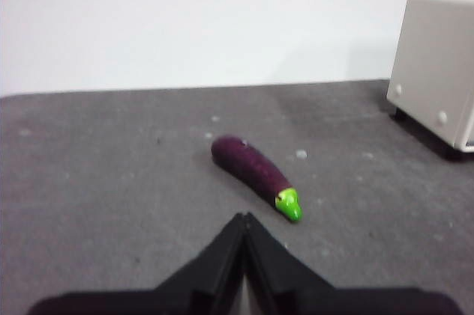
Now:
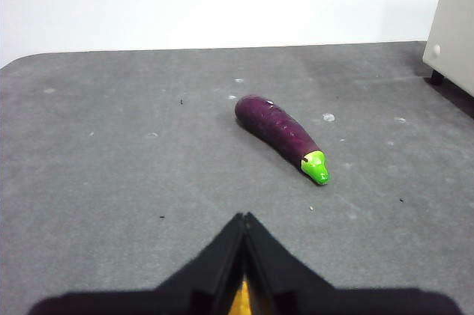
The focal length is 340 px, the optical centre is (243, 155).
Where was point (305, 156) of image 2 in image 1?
[279, 194]
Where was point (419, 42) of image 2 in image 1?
[383, 80]
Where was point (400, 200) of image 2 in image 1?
[370, 234]
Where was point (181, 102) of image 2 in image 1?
[158, 141]
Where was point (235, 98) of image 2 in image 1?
[212, 137]
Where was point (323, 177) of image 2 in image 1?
[297, 214]
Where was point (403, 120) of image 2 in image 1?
[370, 155]
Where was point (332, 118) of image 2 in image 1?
[304, 155]
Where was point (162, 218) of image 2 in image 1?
[137, 261]
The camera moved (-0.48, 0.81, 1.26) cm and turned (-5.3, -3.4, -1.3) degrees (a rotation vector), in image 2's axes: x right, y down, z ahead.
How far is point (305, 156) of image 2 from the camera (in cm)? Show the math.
Same point in image 1: (279, 194)
Lens distortion: small
With the camera's turn undone = (279, 194) rotated by (5.3, 3.4, 1.3) degrees = (299, 164)
Disparity in y = 164 - 156 = 8 px, too small to triangulate
Depth ≈ 33.9 cm
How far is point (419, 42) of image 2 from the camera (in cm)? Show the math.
Same point in image 1: (383, 80)
Lens distortion: small
With the camera's turn undone = (383, 80) rotated by (5.3, 3.4, 1.3) degrees = (413, 47)
Disparity in x = 413 - 419 = -6 px, too small to triangulate
Depth ≈ 74.3 cm
